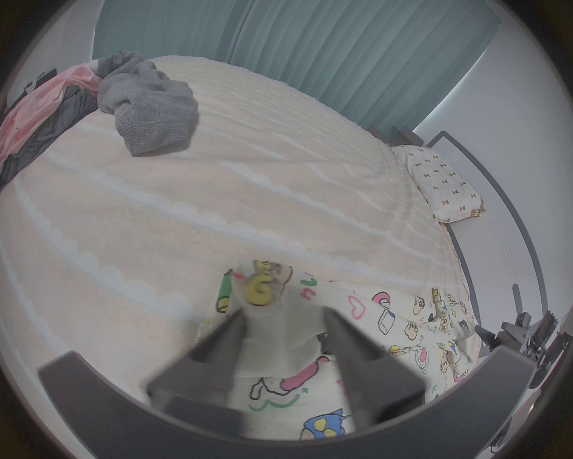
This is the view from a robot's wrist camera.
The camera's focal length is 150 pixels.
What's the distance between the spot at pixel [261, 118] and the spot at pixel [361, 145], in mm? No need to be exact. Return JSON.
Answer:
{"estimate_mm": 458}
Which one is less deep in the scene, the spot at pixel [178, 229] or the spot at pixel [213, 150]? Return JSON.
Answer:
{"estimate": "spot at pixel [178, 229]"}
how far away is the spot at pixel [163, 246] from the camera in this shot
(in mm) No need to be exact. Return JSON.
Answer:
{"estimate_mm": 103}
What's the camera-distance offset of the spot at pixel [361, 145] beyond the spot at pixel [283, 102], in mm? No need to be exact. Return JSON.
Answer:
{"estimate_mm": 112}
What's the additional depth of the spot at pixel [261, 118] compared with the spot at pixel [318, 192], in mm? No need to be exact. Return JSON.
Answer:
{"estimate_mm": 67}
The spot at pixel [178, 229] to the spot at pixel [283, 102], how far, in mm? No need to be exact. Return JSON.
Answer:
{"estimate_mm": 540}
